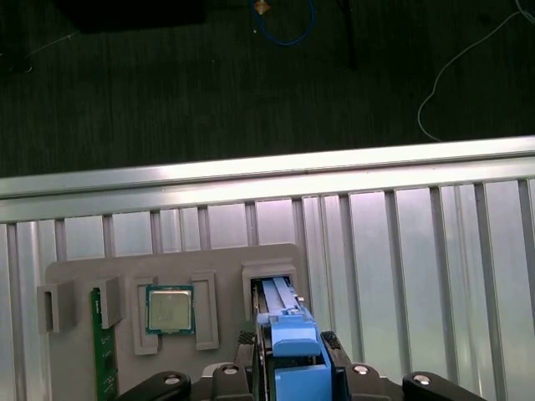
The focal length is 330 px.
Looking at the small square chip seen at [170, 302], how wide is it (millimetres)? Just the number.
35

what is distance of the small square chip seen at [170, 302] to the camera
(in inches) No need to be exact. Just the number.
10

